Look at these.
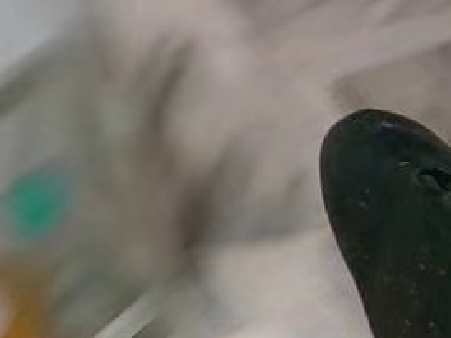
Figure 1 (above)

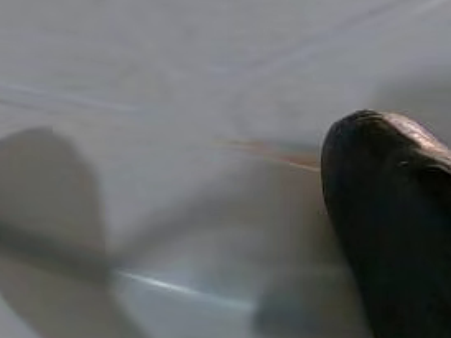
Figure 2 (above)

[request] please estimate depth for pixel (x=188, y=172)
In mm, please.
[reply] 119
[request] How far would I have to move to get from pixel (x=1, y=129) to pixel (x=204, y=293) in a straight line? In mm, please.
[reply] 55
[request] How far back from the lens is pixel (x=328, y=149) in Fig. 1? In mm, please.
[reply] 105
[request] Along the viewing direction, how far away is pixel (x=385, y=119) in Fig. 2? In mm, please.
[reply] 97
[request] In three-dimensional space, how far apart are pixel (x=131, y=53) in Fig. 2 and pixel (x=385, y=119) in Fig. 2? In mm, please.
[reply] 69
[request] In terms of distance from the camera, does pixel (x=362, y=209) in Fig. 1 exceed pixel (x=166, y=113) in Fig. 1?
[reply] no
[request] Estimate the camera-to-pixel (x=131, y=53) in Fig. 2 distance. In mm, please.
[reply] 149
